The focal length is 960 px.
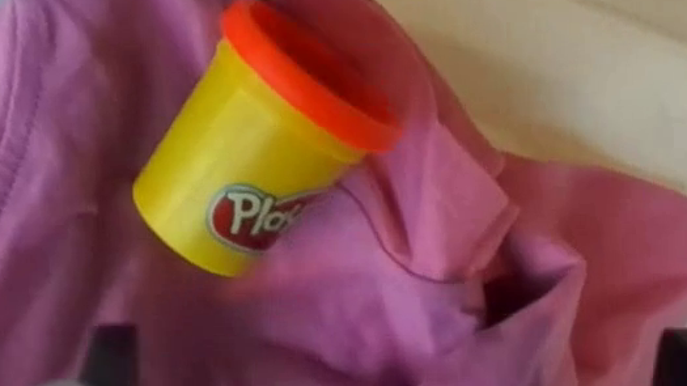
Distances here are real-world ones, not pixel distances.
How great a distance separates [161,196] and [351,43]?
0.064 meters

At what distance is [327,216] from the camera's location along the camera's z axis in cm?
26.0

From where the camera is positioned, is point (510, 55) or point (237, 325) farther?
point (510, 55)

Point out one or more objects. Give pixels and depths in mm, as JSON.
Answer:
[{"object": "pink cloth", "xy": [279, 353], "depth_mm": 266}]

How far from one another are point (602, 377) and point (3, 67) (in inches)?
7.30

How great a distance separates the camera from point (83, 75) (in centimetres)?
23.6

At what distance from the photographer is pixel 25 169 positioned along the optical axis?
0.231m

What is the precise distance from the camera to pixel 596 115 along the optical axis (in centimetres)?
31.5

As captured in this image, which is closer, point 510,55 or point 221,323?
point 221,323

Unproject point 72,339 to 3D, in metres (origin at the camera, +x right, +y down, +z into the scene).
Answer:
(-0.069, 0.038, 0.238)

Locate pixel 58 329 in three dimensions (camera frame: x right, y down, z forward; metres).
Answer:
(-0.072, 0.034, 0.235)

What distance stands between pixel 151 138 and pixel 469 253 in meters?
0.089

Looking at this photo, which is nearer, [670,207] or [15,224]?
[15,224]

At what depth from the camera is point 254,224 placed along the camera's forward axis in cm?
23.7

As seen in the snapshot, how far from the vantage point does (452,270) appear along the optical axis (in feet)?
0.843

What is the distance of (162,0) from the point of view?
0.799ft

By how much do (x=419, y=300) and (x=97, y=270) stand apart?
0.087 meters

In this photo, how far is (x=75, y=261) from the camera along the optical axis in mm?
238
